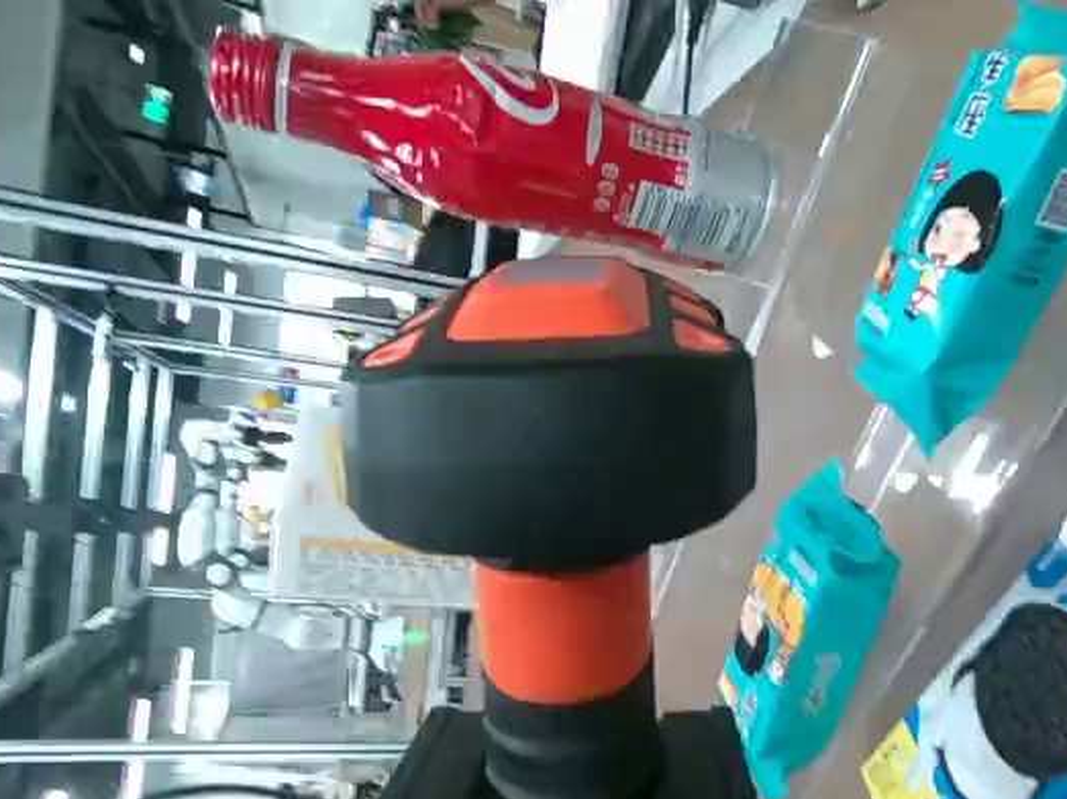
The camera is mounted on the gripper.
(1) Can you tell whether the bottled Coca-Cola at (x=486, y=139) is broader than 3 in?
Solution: No.
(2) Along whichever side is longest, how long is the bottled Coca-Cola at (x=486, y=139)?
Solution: around 7.3 in
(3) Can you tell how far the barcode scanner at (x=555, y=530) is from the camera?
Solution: That's 3.5 in.
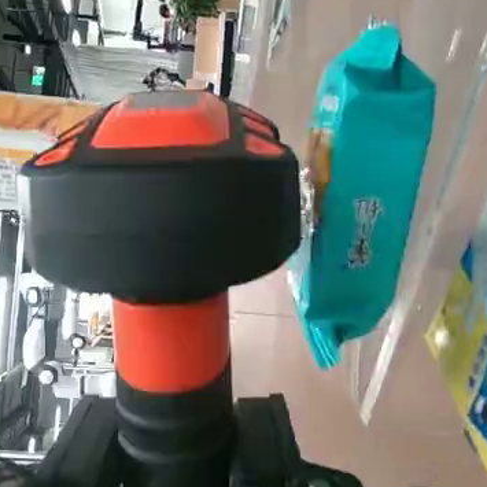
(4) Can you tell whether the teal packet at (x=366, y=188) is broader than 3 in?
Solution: No.
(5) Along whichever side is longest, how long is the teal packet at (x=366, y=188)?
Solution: around 4.8 in
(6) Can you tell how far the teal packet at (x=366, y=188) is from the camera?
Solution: That's 7.1 in.
